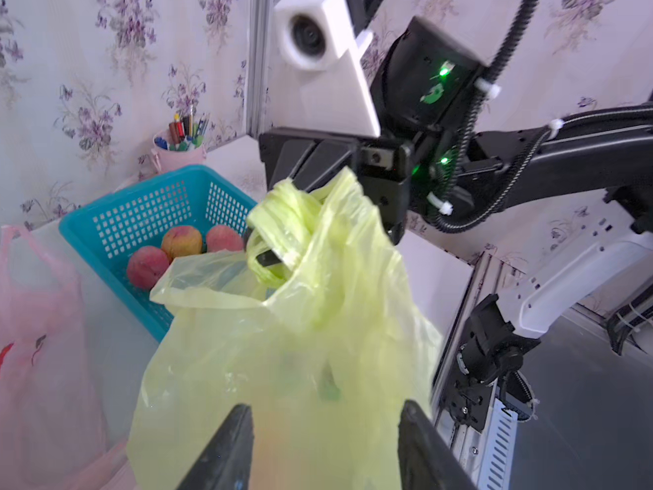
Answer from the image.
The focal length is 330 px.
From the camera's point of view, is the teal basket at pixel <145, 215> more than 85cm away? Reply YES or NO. NO
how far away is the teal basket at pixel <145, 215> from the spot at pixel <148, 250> 8.7cm
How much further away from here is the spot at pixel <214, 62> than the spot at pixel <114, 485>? 40.7cm
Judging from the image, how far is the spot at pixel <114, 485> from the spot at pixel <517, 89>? 85.4cm
